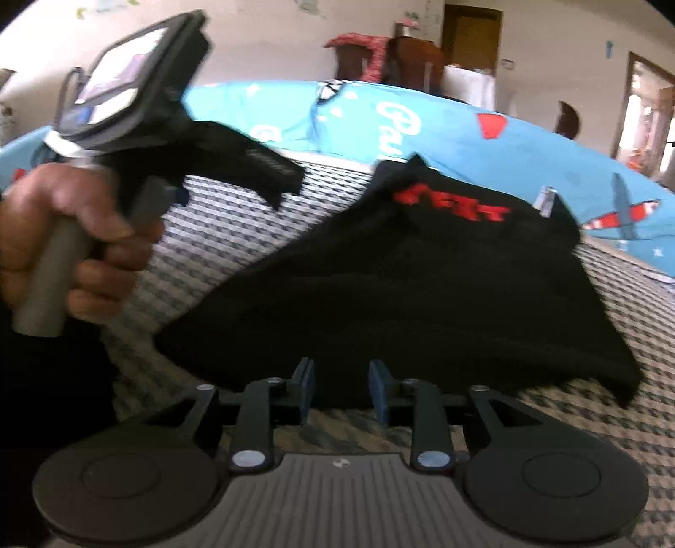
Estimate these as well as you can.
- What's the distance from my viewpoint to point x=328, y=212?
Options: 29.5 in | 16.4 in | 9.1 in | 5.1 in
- 16.4 in
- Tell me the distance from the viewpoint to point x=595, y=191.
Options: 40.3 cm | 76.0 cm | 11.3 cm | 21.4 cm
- 40.3 cm
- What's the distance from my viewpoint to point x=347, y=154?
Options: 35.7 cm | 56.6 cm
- 56.6 cm
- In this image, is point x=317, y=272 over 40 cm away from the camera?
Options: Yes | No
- No
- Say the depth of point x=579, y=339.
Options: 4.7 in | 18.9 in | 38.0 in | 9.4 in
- 9.4 in
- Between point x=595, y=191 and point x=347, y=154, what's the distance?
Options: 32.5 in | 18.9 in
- 18.9 in
